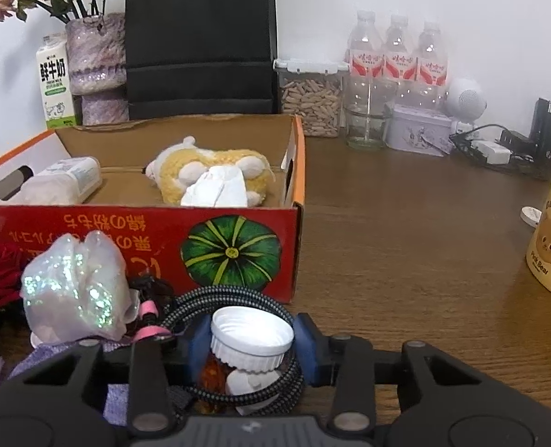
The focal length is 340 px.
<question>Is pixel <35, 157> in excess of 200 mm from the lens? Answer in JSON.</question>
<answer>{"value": true}</answer>
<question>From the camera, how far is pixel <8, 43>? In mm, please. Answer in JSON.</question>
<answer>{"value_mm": 582}</answer>
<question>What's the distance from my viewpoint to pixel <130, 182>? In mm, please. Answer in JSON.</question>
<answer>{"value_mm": 383}</answer>
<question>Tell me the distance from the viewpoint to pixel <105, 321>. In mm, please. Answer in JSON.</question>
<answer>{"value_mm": 143}</answer>
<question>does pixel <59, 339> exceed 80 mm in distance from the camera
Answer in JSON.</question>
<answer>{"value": true}</answer>
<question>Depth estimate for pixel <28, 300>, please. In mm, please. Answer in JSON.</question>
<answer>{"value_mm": 132}</answer>
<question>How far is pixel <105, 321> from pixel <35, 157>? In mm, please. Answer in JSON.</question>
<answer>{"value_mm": 322}</answer>
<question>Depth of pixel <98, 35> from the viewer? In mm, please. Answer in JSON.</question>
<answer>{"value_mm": 477}</answer>
